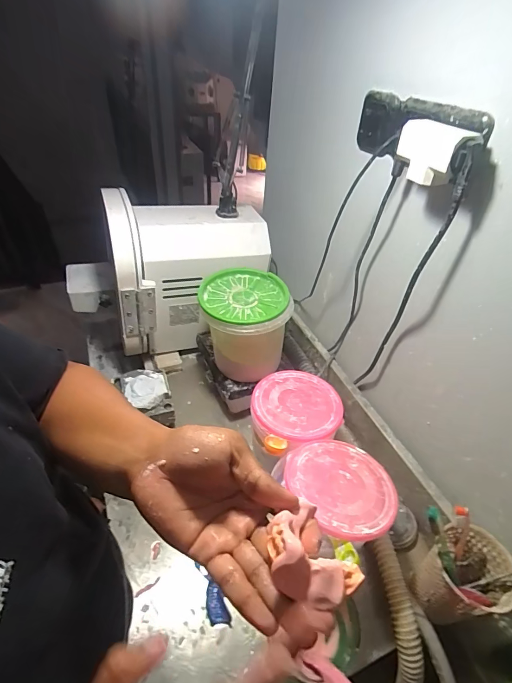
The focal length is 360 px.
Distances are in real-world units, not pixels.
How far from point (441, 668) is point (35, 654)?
517 millimetres

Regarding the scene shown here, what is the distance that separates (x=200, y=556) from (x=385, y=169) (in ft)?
2.080

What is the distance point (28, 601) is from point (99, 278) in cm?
68.5

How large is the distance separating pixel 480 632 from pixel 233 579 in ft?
1.592

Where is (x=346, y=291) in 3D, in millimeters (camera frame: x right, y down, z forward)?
(191, -106, 768)

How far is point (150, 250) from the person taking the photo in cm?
71.1

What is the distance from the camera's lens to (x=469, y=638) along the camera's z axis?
20.32 inches

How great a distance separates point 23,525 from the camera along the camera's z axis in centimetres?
28.8

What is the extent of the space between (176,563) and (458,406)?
0.500 metres

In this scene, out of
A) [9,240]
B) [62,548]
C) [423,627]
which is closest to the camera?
[62,548]

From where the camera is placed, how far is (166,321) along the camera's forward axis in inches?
32.30

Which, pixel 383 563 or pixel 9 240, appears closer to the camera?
pixel 383 563

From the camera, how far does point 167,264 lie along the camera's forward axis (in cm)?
73.0

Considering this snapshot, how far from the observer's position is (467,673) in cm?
51.1

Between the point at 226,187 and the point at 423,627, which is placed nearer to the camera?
the point at 423,627

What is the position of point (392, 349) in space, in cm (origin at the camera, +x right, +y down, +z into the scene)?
(24.0, 1.4, 63.8)

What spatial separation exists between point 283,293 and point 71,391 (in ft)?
1.385

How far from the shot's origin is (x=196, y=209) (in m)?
0.801

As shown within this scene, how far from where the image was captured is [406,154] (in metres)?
0.462

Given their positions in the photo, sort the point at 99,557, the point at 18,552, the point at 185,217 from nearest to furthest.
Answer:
the point at 18,552 < the point at 99,557 < the point at 185,217

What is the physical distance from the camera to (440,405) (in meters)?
0.569

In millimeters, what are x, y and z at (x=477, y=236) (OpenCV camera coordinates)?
(279, -132, 457)
